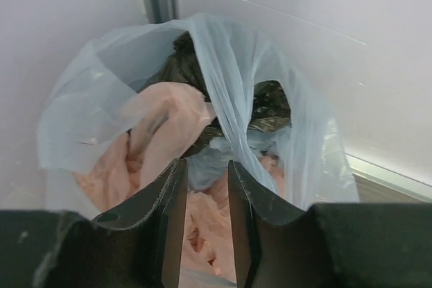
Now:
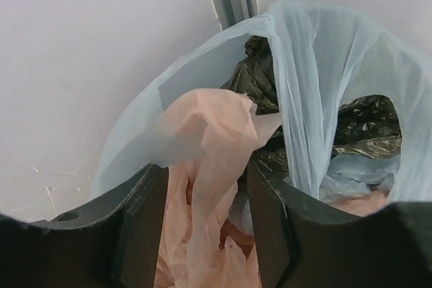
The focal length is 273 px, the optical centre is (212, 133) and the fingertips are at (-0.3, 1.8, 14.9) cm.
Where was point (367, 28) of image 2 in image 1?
[263, 39]
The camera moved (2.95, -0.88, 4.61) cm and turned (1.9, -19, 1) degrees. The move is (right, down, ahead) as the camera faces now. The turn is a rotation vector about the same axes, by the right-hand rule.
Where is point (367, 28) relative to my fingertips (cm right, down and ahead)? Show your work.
Match in image 1: (263, 39)
Lens distortion: too large to triangulate
Estimated depth ≈ 16.1 cm
Right of the camera ≈ 9.3 cm
Down from the camera ≈ -6.2 cm
From the fingertips = (right, down, depth) - fingertips = (9.3, -6.2, 16.1) - (-0.3, 1.8, 14.9) = (9.6, -8.0, 1.2) cm
Between the fingers? no
